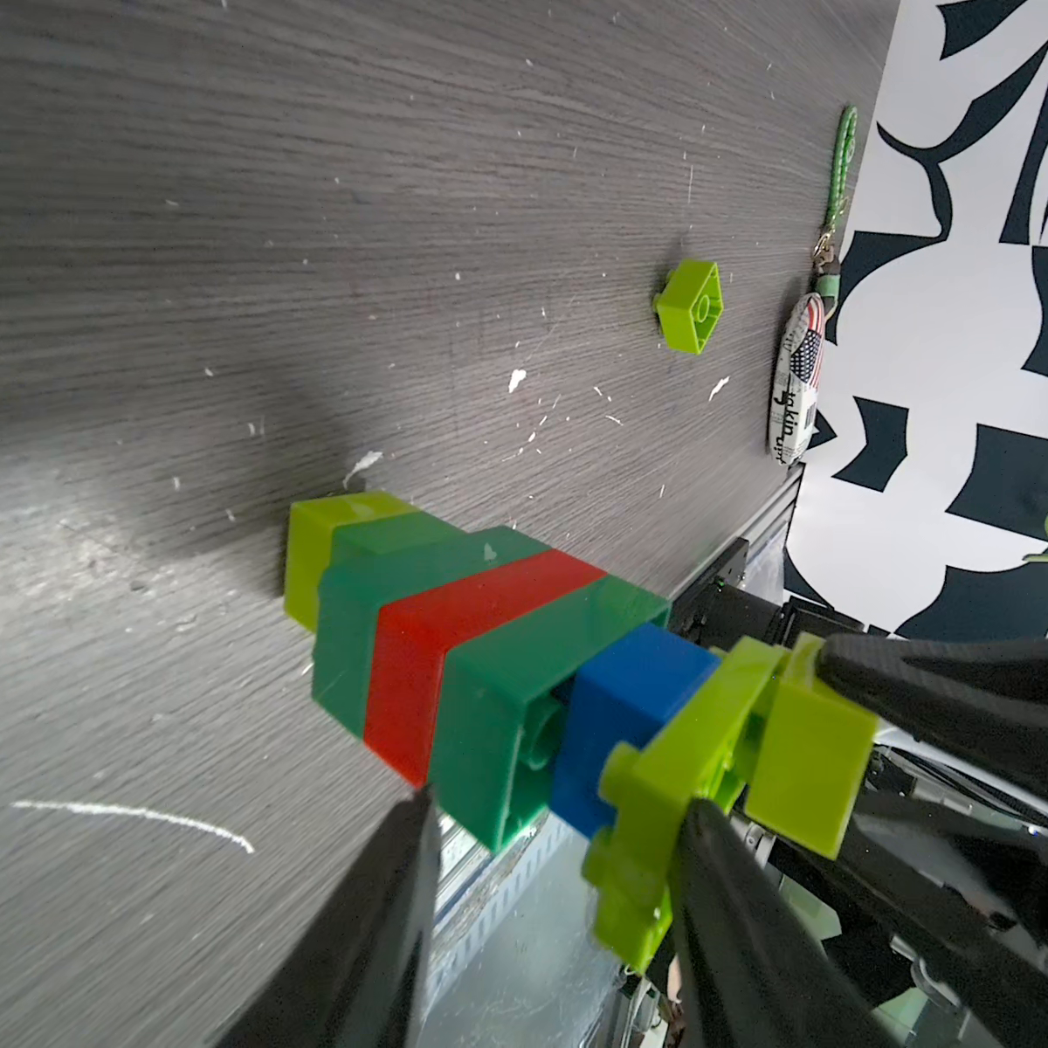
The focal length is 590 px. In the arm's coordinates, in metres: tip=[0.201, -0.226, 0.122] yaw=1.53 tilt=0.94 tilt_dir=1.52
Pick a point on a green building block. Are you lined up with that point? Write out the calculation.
Green building block: pixel (469, 653)
Where the gripper would land if lowered vertically: (489, 798)
Offset right in the image ≈ 0.012 m (as if seen from straight overhead; perspective puts the point's pixel left of the landing spot)
Offset up in the image ≈ 0.015 m
Image right, in the arm's axes = (cos(yaw), sin(yaw)) = (cos(1.53), sin(1.53)) = (0.041, 0.999)
Image up, in the arm's axes = (-sin(yaw), cos(yaw)) = (-0.999, 0.041)
Move = offset right × image right + offset up × image up = 0.012 × (0.041, 0.999) + 0.015 × (-0.999, 0.041) = (-0.014, 0.013) m
Goal = tip + move = (0.201, -0.226) + (-0.014, 0.013) = (0.187, -0.213) m
Distance to move = √((-0.014)² + 0.013²) = 0.019 m
Lined up (within 0.02 m)? 0.019 < 0.02, so yes
